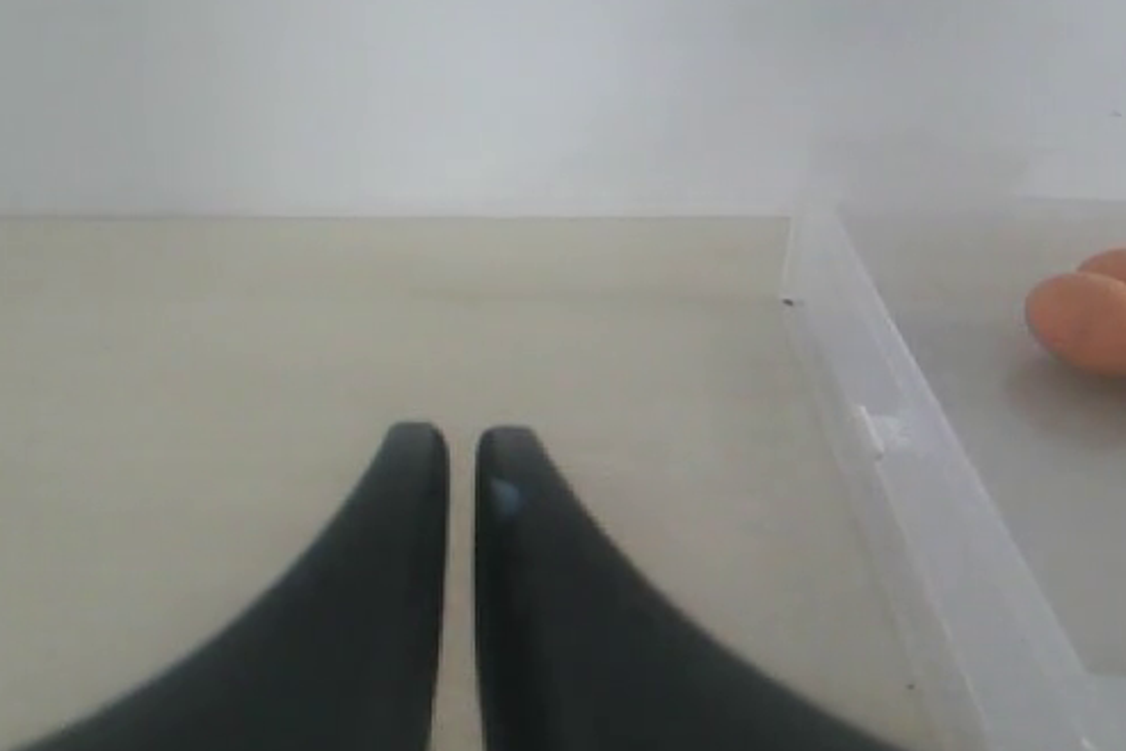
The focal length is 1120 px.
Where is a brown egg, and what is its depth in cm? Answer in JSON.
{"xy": [1092, 320], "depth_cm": 36.6}
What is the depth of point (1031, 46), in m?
0.463
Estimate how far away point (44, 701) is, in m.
0.263
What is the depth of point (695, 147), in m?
0.487
